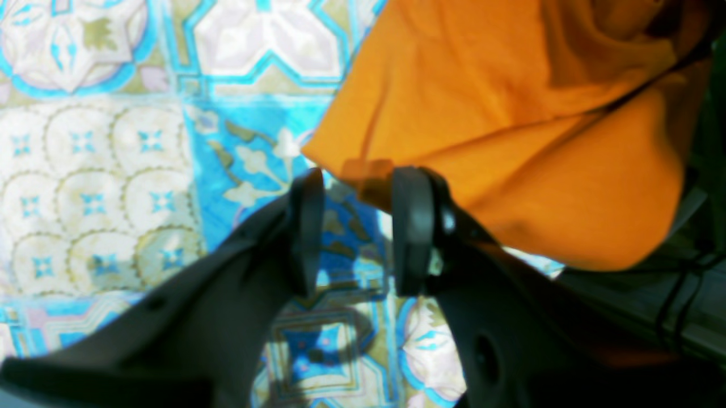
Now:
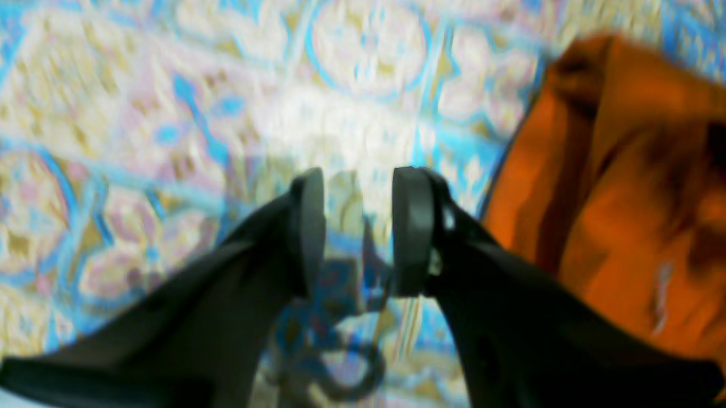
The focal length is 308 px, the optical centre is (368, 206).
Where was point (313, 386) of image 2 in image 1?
out of view
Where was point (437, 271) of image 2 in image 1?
on the gripper
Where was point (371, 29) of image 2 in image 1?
out of view
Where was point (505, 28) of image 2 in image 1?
out of view
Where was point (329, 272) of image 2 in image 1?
hidden
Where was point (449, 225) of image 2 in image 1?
on the gripper
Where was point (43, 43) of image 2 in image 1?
out of view
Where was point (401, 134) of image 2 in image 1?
[170, 132]
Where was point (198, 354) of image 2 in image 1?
on the gripper
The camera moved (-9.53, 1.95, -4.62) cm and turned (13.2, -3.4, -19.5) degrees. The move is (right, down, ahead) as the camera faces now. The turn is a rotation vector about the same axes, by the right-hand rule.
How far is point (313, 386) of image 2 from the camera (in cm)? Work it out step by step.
Same point in image 1: out of view, so can't triangulate
Estimated depth ≈ 18.5 cm
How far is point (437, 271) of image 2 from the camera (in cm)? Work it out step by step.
Same point in image 1: it moves with the camera, so can't triangulate
Estimated depth ≈ 9.3 cm
